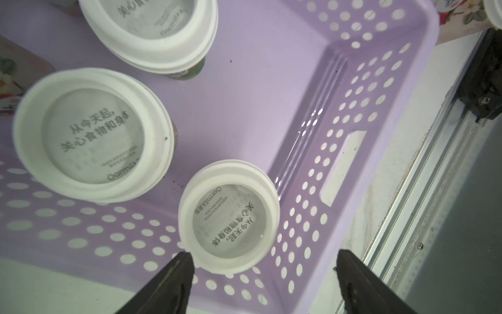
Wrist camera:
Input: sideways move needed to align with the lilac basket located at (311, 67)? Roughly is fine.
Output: 0.06 meters to the right
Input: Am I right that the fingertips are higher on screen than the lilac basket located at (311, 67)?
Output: No
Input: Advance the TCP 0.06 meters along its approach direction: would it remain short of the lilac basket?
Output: Yes
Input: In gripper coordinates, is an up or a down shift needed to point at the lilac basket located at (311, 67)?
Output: Up
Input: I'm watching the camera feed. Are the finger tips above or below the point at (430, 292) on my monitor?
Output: Above
